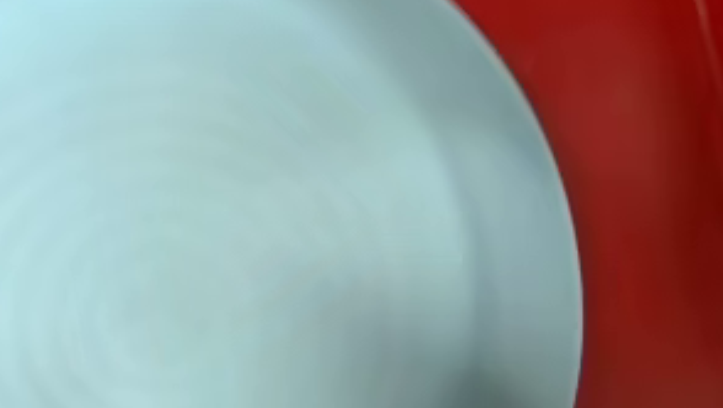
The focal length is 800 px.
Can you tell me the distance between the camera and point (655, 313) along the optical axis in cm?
20.9

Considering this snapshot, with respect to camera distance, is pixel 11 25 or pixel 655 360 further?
pixel 655 360

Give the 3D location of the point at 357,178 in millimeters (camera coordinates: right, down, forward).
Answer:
(-1, -6, 193)

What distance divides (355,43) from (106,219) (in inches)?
2.80

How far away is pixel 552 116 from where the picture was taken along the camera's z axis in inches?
8.01

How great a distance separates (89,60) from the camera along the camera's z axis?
0.592 ft

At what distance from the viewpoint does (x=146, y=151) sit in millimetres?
183

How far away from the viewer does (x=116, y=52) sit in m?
0.18

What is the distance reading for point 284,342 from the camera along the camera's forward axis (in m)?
0.19

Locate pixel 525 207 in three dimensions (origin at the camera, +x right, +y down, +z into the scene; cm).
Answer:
(4.1, 0.1, 20.2)

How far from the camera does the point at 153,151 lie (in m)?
0.18

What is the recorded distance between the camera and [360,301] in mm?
193

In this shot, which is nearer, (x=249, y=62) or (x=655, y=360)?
(x=249, y=62)

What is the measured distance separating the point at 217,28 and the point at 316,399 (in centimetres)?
9.0

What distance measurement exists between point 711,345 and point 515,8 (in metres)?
0.10

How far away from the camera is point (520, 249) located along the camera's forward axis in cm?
20.1

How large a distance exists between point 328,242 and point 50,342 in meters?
0.07

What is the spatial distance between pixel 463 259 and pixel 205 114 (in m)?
0.07

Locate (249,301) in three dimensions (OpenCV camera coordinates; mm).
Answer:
(-26, 23, 188)

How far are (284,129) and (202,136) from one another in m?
0.02

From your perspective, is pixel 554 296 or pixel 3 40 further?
pixel 554 296
